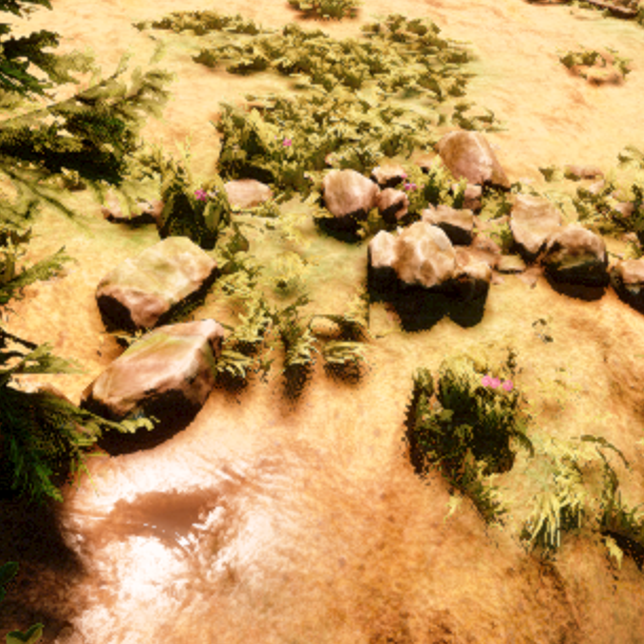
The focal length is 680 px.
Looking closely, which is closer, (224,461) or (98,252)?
(224,461)

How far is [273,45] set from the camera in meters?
5.91

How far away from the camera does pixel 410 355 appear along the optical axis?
11.8ft

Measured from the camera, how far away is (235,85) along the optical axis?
5.46 m

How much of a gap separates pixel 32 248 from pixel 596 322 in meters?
3.01

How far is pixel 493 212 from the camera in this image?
4.13 m

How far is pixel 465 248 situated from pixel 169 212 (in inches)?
66.0

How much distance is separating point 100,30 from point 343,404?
4472 millimetres

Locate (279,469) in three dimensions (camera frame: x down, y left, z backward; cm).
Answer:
(63, 16, -324)

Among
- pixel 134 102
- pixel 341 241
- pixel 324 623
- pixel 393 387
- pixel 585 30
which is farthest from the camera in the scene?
pixel 585 30

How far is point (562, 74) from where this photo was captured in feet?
20.5

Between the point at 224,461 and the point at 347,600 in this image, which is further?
the point at 224,461

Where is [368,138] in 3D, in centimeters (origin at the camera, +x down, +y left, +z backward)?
(-136, -34, -482)

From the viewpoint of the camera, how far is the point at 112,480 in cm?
305

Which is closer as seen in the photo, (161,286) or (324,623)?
(324,623)

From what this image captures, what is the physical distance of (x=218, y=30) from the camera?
631cm

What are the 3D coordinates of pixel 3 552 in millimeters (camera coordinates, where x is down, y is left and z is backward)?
(756, 1065, -2726)

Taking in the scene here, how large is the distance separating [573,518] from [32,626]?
6.92 ft

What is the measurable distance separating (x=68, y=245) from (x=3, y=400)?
2139 mm

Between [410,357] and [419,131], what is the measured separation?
213cm

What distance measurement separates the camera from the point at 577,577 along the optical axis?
2989 millimetres

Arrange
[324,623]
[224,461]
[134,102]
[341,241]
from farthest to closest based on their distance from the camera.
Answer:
[341,241]
[224,461]
[324,623]
[134,102]

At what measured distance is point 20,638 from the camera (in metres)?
2.57
